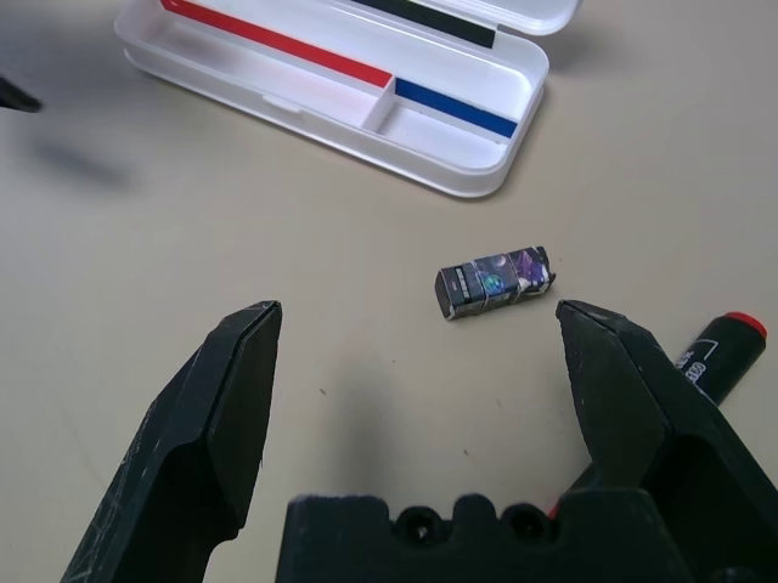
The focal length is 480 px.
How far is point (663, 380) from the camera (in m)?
0.083
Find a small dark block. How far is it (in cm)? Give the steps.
Pixel: (494, 281)
Endpoints: (437, 297), (549, 266)
Size in pixels = √((549 - 437)² + (297 - 266)²) = 116 px
True size ≈ 4.3 cm
Depth = focal length × true size / size in pixels = 480 × 4.3 / 116 = 17.8 cm
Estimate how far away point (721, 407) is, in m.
0.169
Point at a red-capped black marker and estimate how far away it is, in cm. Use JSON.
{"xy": [717, 366], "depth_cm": 16.6}
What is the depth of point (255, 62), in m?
0.238
